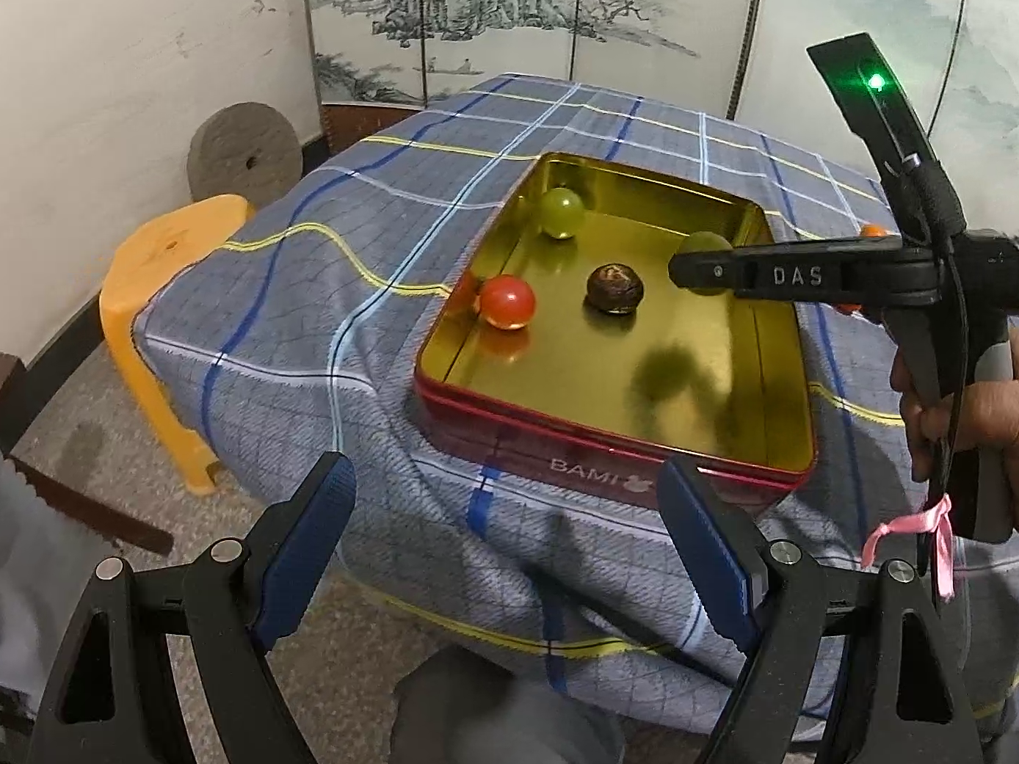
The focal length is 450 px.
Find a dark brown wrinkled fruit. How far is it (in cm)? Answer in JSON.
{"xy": [614, 287], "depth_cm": 26.4}
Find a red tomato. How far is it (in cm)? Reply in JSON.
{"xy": [503, 297], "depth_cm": 24.4}
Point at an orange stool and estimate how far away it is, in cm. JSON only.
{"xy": [181, 237], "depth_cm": 61.8}
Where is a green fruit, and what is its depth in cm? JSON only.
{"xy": [561, 208], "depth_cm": 30.5}
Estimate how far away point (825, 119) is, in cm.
74.2
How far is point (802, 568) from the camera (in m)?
0.061
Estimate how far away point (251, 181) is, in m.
1.345
